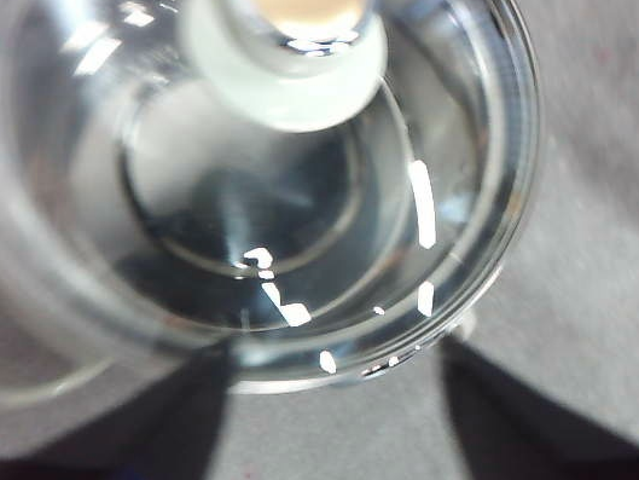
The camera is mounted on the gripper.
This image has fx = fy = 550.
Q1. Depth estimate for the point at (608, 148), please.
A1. Roughly 426 mm.

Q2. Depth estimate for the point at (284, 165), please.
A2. Roughly 352 mm.

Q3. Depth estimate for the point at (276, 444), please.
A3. Roughly 322 mm.

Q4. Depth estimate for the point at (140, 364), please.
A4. Roughly 195 mm.

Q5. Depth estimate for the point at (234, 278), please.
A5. Roughly 329 mm.

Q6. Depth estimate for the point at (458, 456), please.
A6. Roughly 343 mm.

